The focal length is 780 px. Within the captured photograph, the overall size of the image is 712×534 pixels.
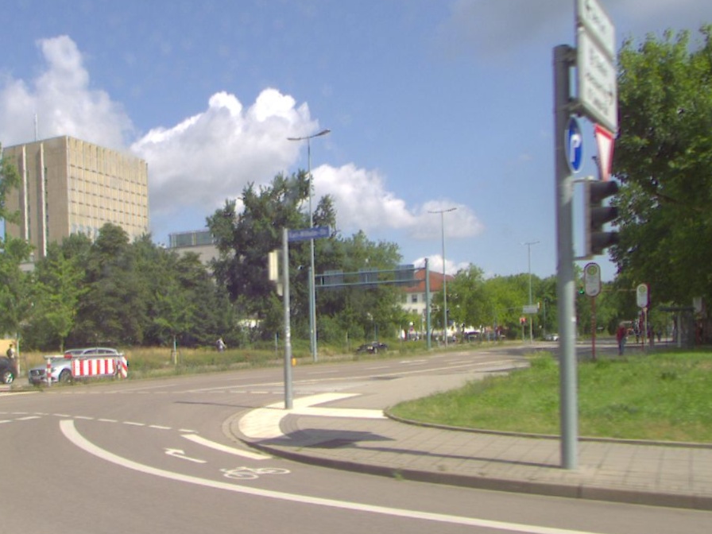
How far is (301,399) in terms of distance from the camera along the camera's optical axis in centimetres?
1718

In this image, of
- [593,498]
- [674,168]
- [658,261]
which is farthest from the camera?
[658,261]

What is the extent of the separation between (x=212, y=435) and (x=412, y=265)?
56.9 m

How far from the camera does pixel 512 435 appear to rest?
1177 centimetres

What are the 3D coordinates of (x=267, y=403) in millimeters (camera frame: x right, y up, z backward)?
(-1911, -2817, -16565)

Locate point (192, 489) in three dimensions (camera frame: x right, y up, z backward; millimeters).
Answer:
(-1784, -2352, -8249)

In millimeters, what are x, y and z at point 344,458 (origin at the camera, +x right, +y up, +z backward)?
(-156, -2410, -10181)

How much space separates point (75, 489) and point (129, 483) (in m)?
0.64

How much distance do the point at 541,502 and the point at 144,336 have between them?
238 ft

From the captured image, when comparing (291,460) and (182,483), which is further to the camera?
(291,460)

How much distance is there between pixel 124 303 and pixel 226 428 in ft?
172

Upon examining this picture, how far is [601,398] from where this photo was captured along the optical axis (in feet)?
50.4

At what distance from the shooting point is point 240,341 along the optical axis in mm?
75011

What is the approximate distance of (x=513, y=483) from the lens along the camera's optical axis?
8673mm

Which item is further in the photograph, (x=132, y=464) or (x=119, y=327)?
(x=119, y=327)

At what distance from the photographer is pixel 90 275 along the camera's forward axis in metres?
63.3

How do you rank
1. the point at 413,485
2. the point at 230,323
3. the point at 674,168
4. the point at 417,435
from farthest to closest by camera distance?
1. the point at 230,323
2. the point at 674,168
3. the point at 417,435
4. the point at 413,485

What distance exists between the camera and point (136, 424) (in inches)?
535

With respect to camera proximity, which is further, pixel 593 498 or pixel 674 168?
pixel 674 168

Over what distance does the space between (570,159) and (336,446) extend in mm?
4716

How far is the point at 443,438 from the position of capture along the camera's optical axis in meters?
11.7

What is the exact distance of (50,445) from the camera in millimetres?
11028

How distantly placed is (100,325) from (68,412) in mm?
51663
